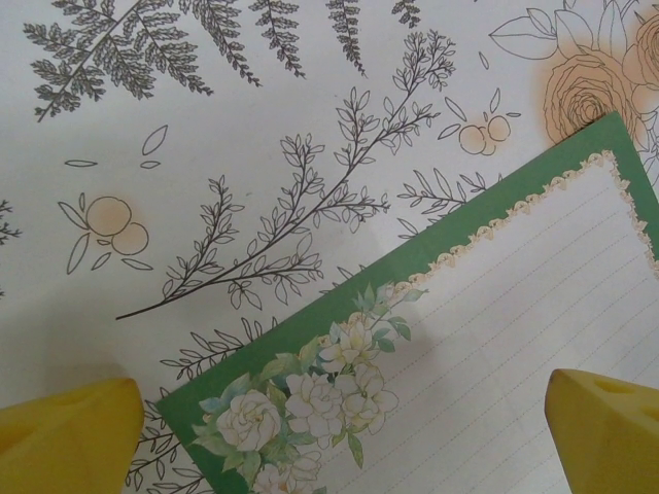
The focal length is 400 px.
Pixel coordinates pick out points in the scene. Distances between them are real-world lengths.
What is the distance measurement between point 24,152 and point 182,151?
36mm

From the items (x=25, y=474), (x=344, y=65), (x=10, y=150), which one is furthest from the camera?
(x=344, y=65)

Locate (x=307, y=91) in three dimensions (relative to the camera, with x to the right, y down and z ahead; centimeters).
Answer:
(-0.7, -4.4, 11.1)

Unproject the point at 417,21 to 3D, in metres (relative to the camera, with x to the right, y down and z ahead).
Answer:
(0.025, -0.068, 0.120)

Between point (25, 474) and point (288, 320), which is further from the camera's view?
point (288, 320)

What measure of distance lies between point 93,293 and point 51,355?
0.68 inches

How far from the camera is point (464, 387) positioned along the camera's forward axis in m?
0.12

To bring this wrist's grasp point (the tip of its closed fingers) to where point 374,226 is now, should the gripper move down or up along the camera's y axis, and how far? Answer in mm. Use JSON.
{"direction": "up", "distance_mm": 40}

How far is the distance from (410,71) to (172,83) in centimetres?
6.7

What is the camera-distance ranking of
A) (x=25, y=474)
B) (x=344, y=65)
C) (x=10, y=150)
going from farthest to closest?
(x=344, y=65), (x=10, y=150), (x=25, y=474)

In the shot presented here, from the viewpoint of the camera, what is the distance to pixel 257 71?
10.8cm

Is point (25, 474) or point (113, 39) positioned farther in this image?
point (113, 39)

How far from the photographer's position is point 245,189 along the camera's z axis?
0.11 m

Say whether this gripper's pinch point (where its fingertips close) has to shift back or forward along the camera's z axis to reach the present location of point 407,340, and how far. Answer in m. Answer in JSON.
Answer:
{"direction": "forward", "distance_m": 0.025}

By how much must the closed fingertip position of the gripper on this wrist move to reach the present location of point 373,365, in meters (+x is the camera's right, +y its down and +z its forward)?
(0.010, 0.000, 0.023)

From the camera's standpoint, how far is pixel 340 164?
0.373ft

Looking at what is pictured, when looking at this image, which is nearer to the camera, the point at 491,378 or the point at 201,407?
the point at 201,407

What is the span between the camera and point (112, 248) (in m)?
0.10

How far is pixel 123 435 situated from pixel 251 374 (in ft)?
0.11

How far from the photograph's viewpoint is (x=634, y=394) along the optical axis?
0.249ft

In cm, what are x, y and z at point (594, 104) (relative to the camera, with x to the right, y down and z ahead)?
(9.0, -4.9, 13.7)

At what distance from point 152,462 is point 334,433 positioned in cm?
4.8

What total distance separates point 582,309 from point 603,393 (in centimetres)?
6.7

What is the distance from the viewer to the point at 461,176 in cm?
12.4

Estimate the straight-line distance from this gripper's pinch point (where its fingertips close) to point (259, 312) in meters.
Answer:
0.03

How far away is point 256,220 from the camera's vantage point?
0.354ft

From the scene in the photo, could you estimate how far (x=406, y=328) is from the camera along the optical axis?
0.12m
